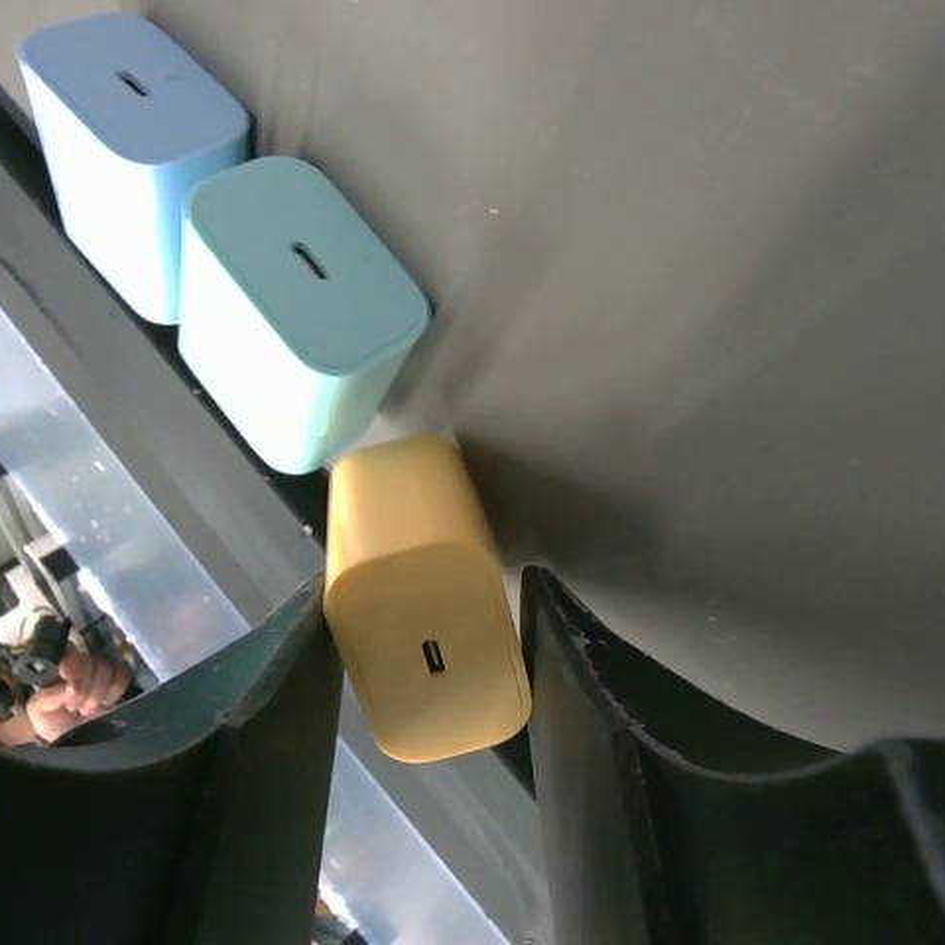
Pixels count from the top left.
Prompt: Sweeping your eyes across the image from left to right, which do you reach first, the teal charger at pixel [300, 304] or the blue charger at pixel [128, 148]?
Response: the blue charger

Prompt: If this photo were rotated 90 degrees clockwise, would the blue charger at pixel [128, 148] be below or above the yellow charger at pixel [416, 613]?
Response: above

